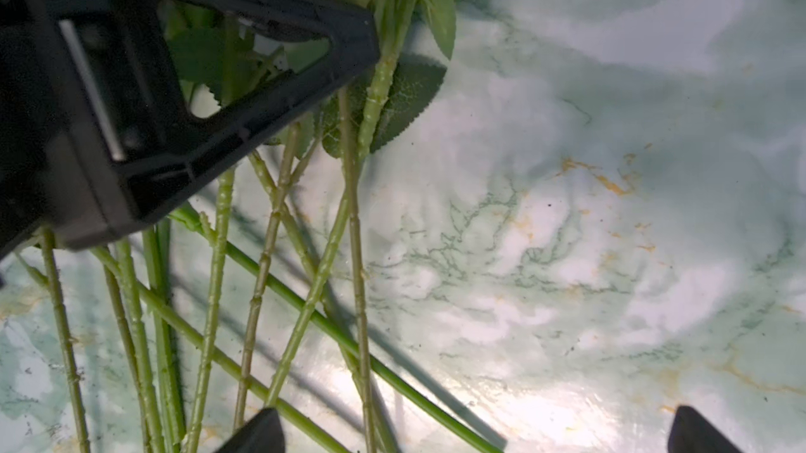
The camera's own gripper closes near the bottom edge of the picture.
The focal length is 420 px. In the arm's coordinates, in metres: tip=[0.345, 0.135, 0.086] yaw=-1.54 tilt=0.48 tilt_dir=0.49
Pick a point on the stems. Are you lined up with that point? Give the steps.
Stems: pixel (359, 279)
Where the gripper would land: (509, 318)
Gap right in the picture ≈ -0.064 m
Gap up in the picture ≈ 0.012 m
Picture right, in the arm's axes = (cos(yaw), sin(yaw)) = (cos(-1.54), sin(-1.54)) = (0.031, -1.000)
Picture up, in the arm's axes = (-sin(yaw), cos(yaw)) = (1.000, 0.031)
Move = gap right × picture right + gap up × picture up = -0.064 × (0.031, -1.000) + 0.012 × (1.000, 0.031) = (0.010, 0.064) m
Target = tip + move = (0.345, 0.135) + (0.010, 0.064) = (0.355, 0.199) m
Distance to move = √(0.010² + 0.064²) = 0.065 m
Lined up (within 0.02 m)? 0.065 ≥ 0.02, so no
